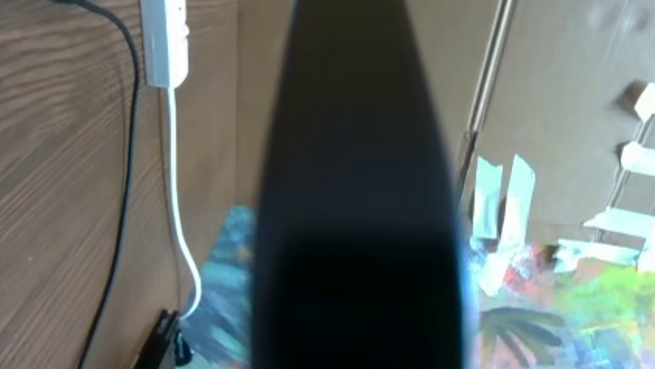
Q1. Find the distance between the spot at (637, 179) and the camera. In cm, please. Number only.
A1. 97.4

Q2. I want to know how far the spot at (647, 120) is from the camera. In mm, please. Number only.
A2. 924

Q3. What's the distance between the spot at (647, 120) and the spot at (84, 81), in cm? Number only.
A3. 94.8

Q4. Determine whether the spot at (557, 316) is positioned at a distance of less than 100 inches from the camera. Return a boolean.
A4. True

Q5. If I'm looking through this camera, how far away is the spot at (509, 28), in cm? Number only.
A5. 87.5

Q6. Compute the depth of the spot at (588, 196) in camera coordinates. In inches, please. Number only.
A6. 39.2

